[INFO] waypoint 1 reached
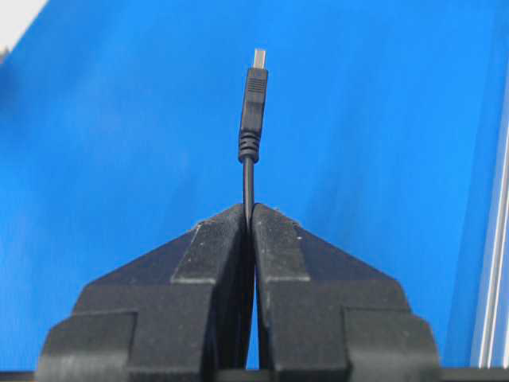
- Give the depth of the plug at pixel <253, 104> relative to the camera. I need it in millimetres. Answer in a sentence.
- That's 168 mm.
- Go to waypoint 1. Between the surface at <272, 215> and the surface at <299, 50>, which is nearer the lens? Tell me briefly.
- The surface at <272, 215>, I think.
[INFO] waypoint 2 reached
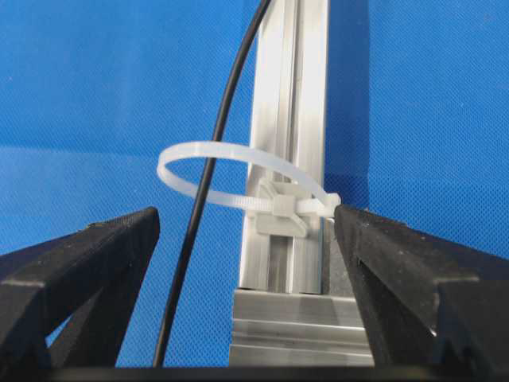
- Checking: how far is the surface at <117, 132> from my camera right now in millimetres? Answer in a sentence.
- I'd estimate 239 mm.
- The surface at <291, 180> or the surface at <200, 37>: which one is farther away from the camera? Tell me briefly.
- Farther: the surface at <200, 37>
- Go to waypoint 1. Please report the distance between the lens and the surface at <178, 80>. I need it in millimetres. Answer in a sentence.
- Its depth is about 261 mm.
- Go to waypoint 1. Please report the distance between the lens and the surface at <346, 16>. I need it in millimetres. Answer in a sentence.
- It's 286 mm away.
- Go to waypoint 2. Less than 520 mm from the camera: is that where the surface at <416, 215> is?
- yes
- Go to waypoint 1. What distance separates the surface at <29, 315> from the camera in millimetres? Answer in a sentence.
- It's about 207 mm away.
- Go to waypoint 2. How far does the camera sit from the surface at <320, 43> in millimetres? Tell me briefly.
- Approximately 221 mm.
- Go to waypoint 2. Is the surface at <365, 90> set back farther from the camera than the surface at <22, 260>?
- yes
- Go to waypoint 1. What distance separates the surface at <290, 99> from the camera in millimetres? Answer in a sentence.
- It's 258 mm away.
